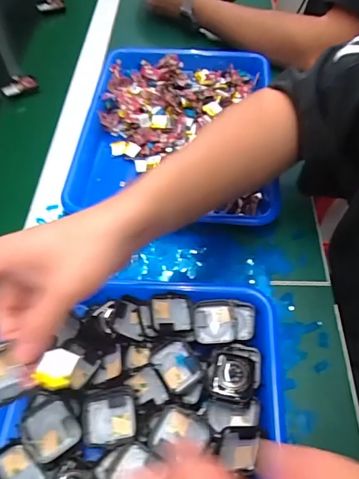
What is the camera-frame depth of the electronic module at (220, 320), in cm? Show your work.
Edge pixels: (192, 322), (255, 322)
True size across the line of sight ≈ 5.8 cm
Size in the image = 255 - 192 = 63 px
Focal length ≈ 390 px
Distance from the camera = focal length · true size / size in the image = 390 · 5.8 / 63 = 35.9 cm
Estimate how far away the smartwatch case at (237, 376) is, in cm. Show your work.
Edge pixels: (236, 344), (235, 401)
True size across the line of sight ≈ 4.9 cm
Size in the image = √((236 - 235)² + (401 - 344)²) = 57 px
Distance from the camera = focal length · true size / size in the image = 390 · 4.9 / 57 = 33.5 cm
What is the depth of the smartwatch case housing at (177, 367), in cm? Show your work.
Edge pixels: (165, 345), (192, 387)
True size across the line of sight ≈ 4.4 cm
Size in the image = √((192 - 165)² + (387 - 345)²) = 50 px
Distance from the camera = focal length · true size / size in the image = 390 · 4.4 / 50 = 34.3 cm
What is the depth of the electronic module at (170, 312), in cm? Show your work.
Edge pixels: (151, 313), (191, 313)
True size across the line of sight ≈ 3.7 cm
Size in the image = 191 - 151 = 40 px
Distance from the camera = focal length · true size / size in the image = 390 · 3.7 / 40 = 36.1 cm
